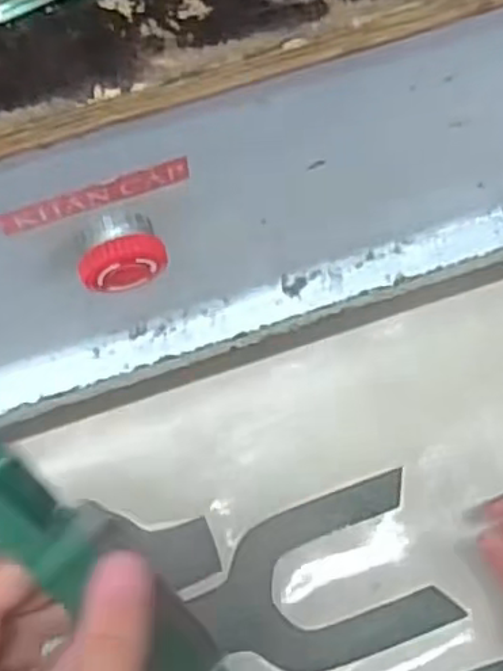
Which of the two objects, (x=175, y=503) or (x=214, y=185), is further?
(x=175, y=503)

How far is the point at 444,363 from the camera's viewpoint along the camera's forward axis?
578 millimetres

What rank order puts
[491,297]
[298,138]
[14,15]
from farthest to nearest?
1. [491,297]
2. [298,138]
3. [14,15]

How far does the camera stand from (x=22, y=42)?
0.920ft

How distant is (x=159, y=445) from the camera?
53.6cm

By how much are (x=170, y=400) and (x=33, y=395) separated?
11.5 cm

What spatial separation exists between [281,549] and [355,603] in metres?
0.06

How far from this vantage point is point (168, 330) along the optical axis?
47.0 cm

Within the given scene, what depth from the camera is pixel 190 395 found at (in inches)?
21.98

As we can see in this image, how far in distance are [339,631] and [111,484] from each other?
174 millimetres

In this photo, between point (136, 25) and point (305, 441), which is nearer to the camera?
point (136, 25)

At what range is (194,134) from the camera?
46.2 cm

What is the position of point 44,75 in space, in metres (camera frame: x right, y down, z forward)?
(-0.071, -0.088, 0.273)

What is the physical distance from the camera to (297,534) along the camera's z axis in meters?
0.52

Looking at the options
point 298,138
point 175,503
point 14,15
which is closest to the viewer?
point 14,15

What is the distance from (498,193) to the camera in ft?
1.61

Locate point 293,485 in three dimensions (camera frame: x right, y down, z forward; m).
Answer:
(0.028, 0.102, 0.536)

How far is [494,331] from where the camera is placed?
58.8 centimetres

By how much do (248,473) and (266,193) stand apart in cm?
19.0

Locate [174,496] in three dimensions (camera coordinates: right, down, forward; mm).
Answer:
(-51, 107, 524)

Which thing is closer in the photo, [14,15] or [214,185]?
[14,15]

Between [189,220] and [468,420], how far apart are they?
0.24 m

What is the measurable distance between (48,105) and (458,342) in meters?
0.39
